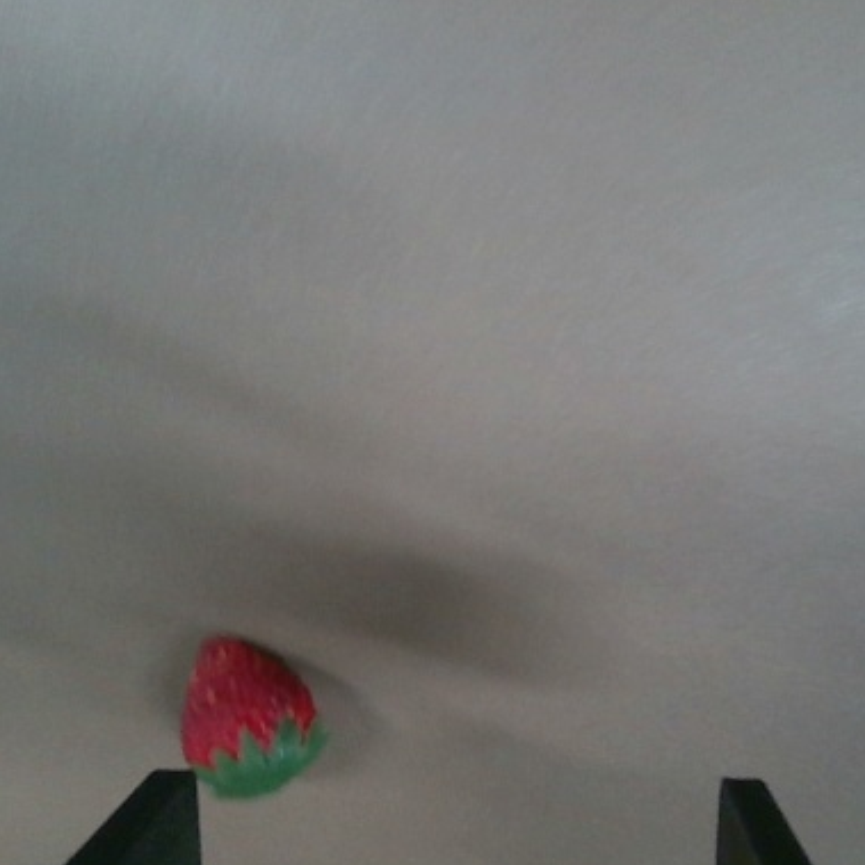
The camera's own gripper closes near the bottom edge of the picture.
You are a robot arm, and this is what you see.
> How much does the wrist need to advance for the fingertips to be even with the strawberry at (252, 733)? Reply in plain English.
2.9 centimeters from the fingertips.
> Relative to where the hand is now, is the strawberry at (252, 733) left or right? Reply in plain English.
That's left.
